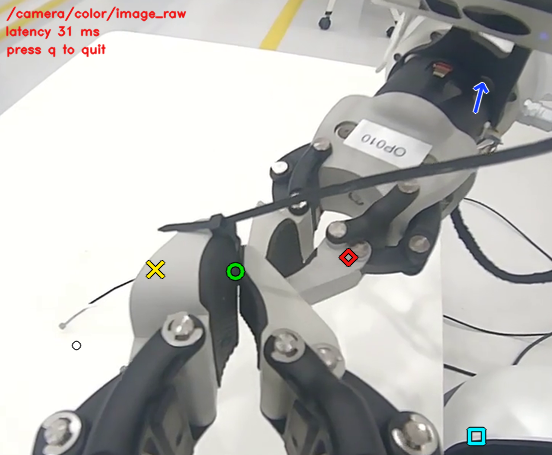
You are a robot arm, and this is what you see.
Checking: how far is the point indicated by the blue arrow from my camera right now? approx. 17.9 cm
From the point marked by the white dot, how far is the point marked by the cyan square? approx. 57.3 cm
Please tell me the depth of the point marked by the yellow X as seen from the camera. approx. 8.5 cm
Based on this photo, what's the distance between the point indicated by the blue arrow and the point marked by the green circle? approx. 15.0 cm
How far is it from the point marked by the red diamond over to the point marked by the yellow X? approx. 8.9 cm
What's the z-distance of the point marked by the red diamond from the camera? approx. 15.2 cm
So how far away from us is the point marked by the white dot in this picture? approx. 28.3 cm
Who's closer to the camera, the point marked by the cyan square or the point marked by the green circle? the point marked by the green circle
